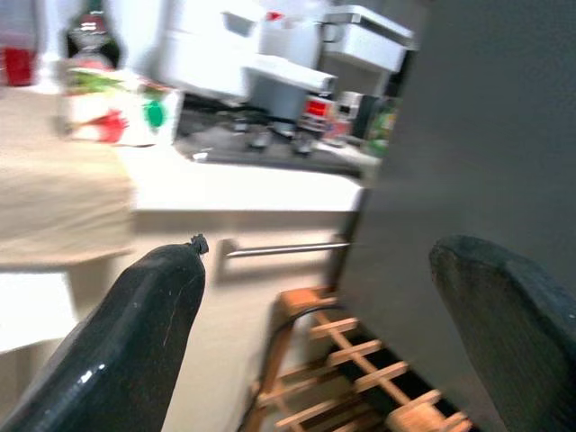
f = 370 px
[INFO] pixel <74, 270> → pixel <294, 170> length (meters): 0.28
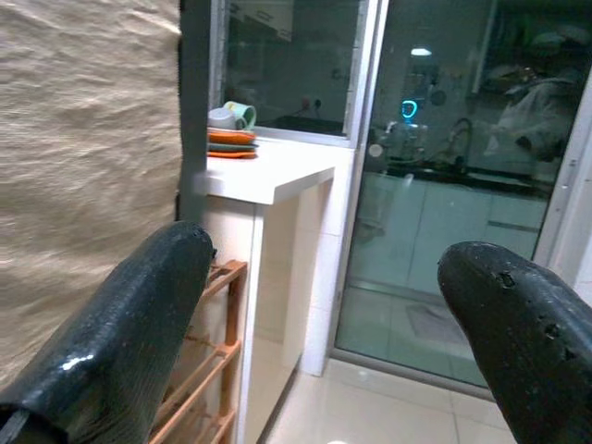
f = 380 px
[INFO] pixel <175, 194> → pixel <327, 272> length (meters): 0.76
